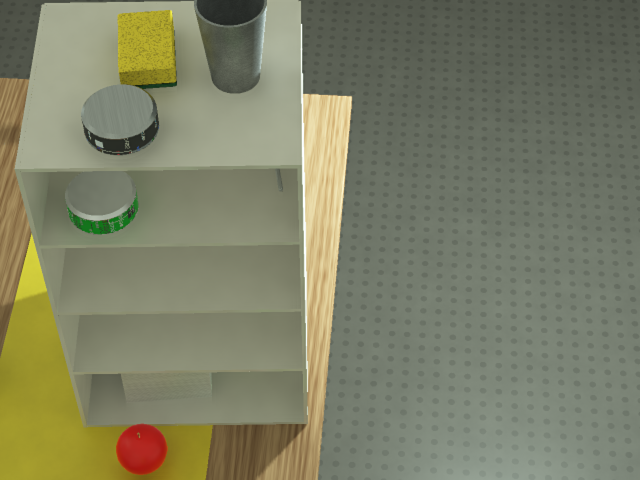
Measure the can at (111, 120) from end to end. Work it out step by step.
Real size ≈ 8.4 cm
Opposite edges: (82, 120), (158, 120)
Apparent size = 158 − 82 = 76 px
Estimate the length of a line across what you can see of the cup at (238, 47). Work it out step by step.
Real size ≈ 6.6 cm
Opposite edges: (204, 47), (262, 47)
Apparent size = 262 − 204 = 58 px
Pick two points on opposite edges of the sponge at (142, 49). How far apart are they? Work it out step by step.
Real size ≈ 6.5 cm
Opposite edges: (118, 51), (174, 48)
Apparent size = √((174 − 118)² + (51 − 48)²) = 56 px
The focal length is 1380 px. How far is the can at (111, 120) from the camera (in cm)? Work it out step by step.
Depth = focal length × real size ÷ apparent size = 1380 × 8.4 ÷ 76 = 152.5 cm
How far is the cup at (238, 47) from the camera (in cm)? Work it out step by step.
Depth = focal length × real size ÷ apparent size = 1380 × 6.6 ÷ 58 = 157.0 cm
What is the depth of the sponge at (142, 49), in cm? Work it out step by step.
Depth = focal length × real size ÷ apparent size = 1380 × 6.5 ÷ 56 = 160.2 cm
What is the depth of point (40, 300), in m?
2.105
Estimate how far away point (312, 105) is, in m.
2.363
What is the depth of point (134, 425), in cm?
190.1
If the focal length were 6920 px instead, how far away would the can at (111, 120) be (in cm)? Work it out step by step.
Depth = focal length × real size ÷ apparent size = 6920 × 8.4 ÷ 76 = 764.8 cm
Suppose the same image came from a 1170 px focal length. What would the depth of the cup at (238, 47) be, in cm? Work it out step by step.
Depth = focal length × real size ÷ apparent size = 1170 × 6.6 ÷ 58 = 133.1 cm
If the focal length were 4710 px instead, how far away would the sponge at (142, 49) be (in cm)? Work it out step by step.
Depth = focal length × real size ÷ apparent size = 4710 × 6.5 ÷ 56 = 546.7 cm
